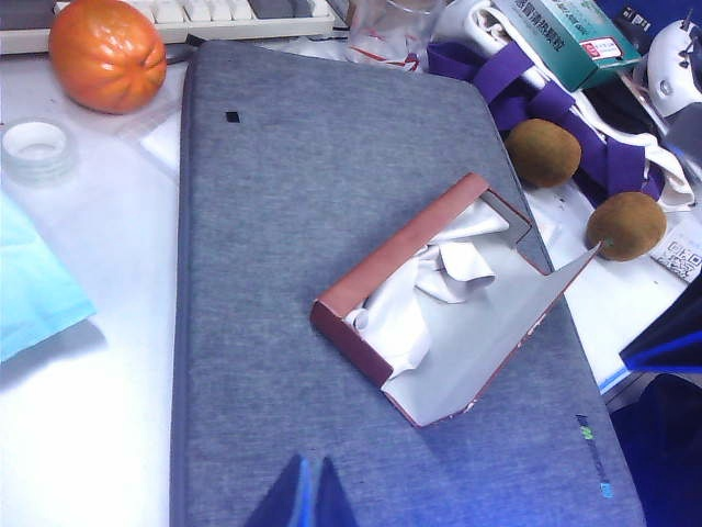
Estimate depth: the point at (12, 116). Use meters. 0.355m
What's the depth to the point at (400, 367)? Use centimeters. 30.0cm
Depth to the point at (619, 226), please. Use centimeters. 44.0cm
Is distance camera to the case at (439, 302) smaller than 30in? yes
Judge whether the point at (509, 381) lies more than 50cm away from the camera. no
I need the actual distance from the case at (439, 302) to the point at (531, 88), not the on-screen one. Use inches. 11.0in
